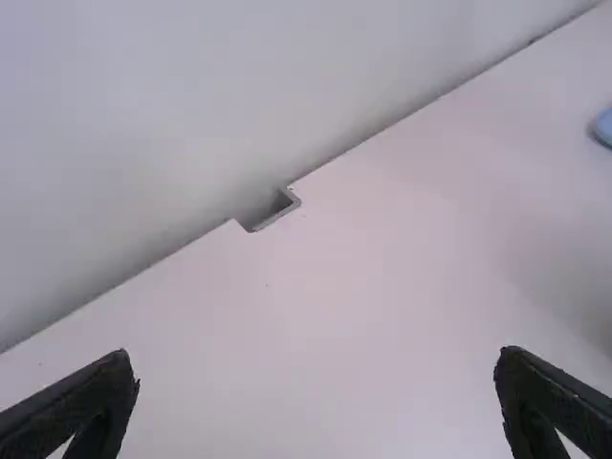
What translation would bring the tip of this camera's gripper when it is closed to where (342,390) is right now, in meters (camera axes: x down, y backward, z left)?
(0.080, -0.177, -0.020)

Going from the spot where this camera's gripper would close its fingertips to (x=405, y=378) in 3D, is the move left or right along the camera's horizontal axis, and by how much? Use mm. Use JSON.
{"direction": "right", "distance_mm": 68}

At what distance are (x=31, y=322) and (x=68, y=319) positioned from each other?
0.131 feet

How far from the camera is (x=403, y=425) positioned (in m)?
0.26

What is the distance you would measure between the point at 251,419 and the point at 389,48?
39.3cm

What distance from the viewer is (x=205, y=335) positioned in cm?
30.1

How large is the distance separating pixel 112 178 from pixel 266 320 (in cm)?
17.0

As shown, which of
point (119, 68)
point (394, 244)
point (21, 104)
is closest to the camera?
point (21, 104)

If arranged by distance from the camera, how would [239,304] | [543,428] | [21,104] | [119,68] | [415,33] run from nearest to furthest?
[543,428] < [21,104] < [119,68] < [239,304] < [415,33]

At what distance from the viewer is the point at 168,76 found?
0.28 meters

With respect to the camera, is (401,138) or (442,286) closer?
(442,286)

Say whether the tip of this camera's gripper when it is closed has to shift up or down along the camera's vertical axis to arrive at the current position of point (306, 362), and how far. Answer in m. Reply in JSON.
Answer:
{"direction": "down", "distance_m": 0.065}

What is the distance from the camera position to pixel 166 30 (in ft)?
0.86

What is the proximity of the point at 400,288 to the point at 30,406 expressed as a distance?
28.8 cm

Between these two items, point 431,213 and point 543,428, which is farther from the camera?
point 431,213

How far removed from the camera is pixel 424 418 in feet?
0.85

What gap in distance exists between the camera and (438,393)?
268 mm

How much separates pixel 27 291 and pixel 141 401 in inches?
5.45

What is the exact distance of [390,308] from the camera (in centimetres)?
31.2

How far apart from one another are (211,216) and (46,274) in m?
0.15

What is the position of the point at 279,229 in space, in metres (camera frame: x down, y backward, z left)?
(-0.004, -0.370, 0.034)

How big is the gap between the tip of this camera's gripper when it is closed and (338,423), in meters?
0.19

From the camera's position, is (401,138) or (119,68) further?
(401,138)

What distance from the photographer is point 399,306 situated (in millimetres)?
313

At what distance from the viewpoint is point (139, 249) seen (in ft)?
1.16

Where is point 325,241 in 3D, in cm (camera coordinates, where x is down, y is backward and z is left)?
(0.8, -35.8, -1.1)

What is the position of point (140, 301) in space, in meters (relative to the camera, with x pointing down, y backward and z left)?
(0.060, -0.323, 0.151)
